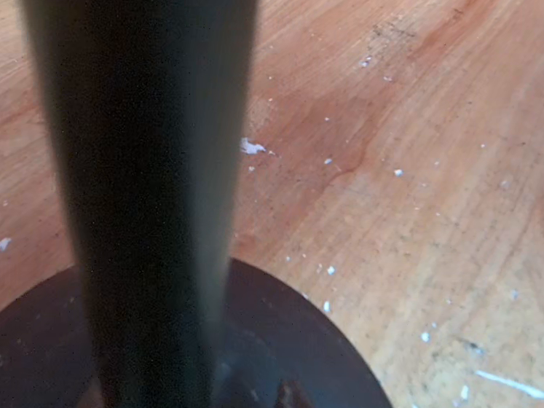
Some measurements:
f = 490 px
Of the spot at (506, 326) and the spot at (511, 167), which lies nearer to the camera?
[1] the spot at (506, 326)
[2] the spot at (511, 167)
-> 1
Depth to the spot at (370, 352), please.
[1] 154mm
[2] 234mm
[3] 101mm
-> 1
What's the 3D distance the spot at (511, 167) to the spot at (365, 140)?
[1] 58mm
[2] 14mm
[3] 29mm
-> 1
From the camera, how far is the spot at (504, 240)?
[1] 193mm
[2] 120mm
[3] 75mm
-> 1
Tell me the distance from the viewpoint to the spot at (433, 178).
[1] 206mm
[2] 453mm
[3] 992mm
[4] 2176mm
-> 1
